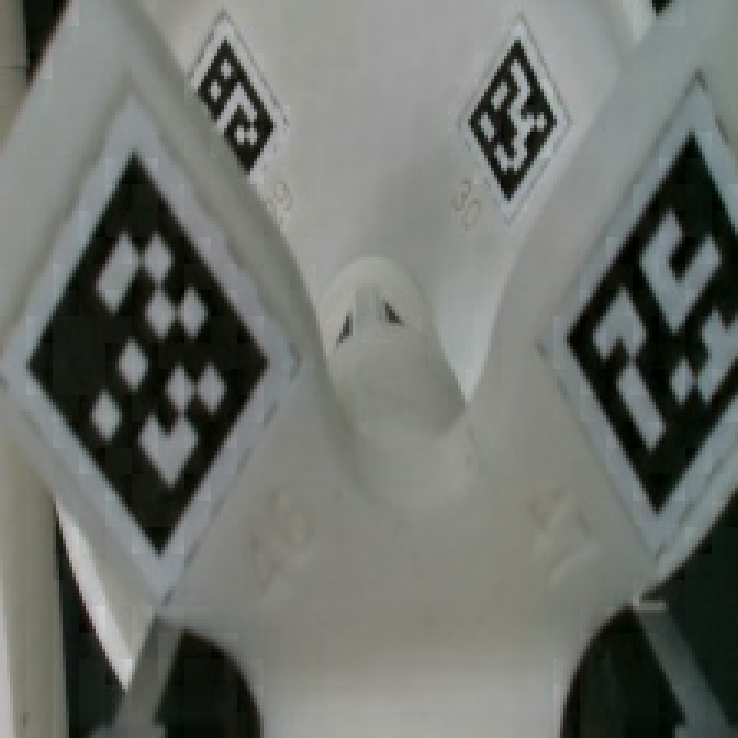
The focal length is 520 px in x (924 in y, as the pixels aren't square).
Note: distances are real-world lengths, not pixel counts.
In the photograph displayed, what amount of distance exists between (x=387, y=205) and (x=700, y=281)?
112 mm

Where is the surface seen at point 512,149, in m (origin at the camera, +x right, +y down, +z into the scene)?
(0.044, -0.038, 0.167)

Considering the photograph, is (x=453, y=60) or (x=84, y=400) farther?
(x=453, y=60)

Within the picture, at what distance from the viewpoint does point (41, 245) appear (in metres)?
0.058

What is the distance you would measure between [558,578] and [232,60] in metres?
0.131

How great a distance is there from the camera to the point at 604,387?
6.4 cm

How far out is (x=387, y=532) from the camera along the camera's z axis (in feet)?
0.210

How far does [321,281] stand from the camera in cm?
17.0

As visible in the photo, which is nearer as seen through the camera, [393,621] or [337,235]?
[393,621]

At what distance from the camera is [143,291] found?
60 mm

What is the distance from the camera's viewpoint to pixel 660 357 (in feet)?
0.214

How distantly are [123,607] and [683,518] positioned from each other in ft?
0.555

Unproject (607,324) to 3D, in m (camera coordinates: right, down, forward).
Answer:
(0.028, -0.003, 0.063)

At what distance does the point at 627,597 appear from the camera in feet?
0.224

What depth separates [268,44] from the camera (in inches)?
6.20

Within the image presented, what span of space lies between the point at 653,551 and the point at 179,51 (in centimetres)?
14.5

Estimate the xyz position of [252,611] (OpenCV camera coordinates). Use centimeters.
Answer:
(-1.5, 1.7, 6.5)

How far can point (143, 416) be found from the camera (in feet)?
0.204

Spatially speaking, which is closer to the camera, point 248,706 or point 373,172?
point 248,706

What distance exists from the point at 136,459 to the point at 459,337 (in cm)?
12.7

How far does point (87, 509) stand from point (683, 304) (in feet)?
0.244
